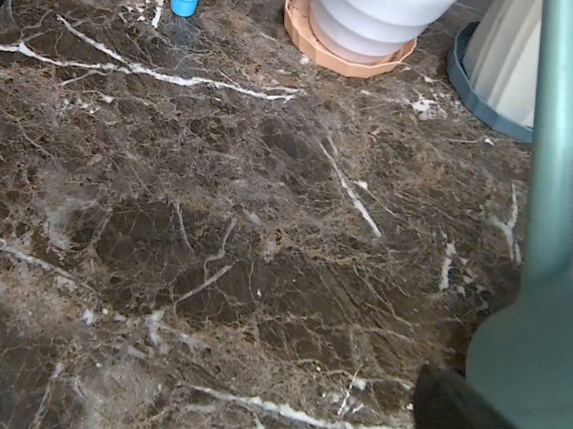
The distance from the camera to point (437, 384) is 10.2 cm.
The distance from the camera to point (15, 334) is 26.6 cm.
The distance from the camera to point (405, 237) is 38.1 cm.
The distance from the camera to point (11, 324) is 26.7 cm.
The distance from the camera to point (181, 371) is 29.2 cm.
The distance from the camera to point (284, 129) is 38.6 cm.
